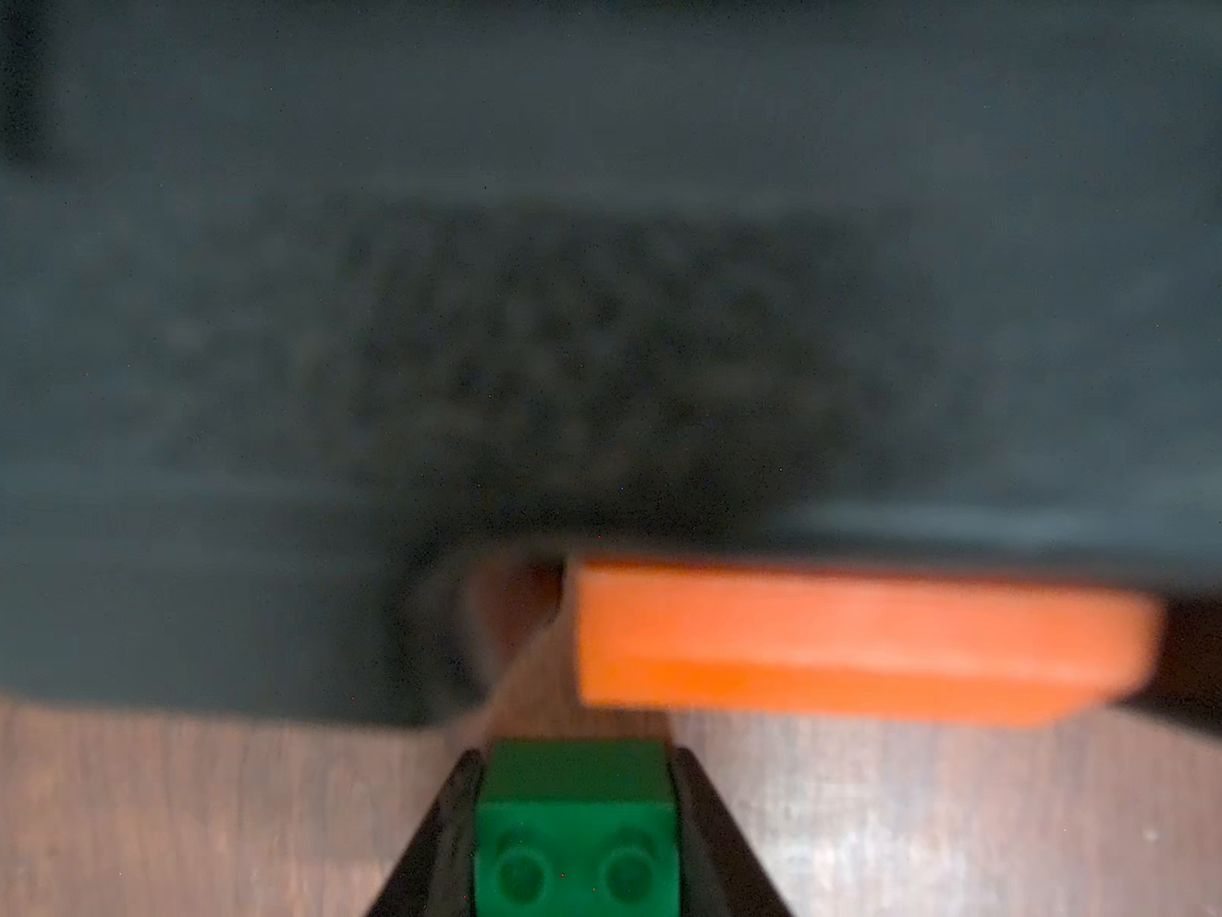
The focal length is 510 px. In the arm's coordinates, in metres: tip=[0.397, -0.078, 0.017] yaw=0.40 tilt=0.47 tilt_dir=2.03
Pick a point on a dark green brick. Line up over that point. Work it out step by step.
Dark green brick: pixel (577, 842)
Going straight down, the gripper lands at: (582, 763)
Gap right in the image: about 0.000 m
Gap up in the image: about -0.004 m
Image right, in the arm's axes = (cos(yaw), sin(yaw)) = (cos(0.40), sin(0.40)) = (0.921, 0.389)
Image up, in the arm's axes = (-sin(yaw), cos(yaw)) = (-0.389, 0.921)
Move = gap right * image right + gap up * image up = 0.000 * (0.921, 0.389) + (-0.004) * (-0.389, 0.921) = (0.002, -0.004) m
New position = tip + move = (0.397, -0.078) + (0.002, -0.004) = (0.399, -0.082) m
Length of the move = sqrt(0.002^2 + (-0.004)^2) = 0.004 m
Lined up before moving (within 0.02 m)? 0.004 < 0.02, so yes
